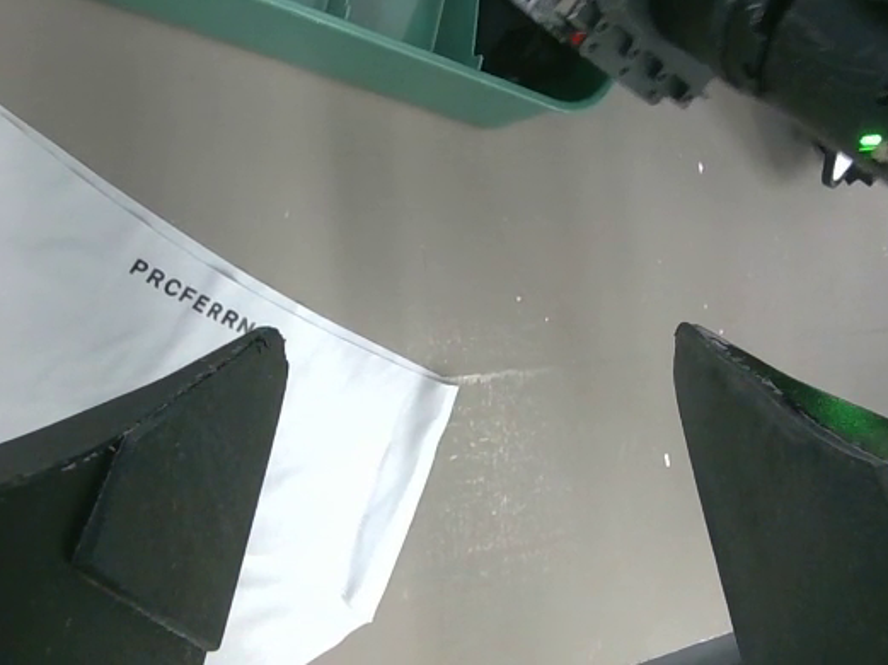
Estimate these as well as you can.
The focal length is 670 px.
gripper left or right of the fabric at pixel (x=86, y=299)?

right

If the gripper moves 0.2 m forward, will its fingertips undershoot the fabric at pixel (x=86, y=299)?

no

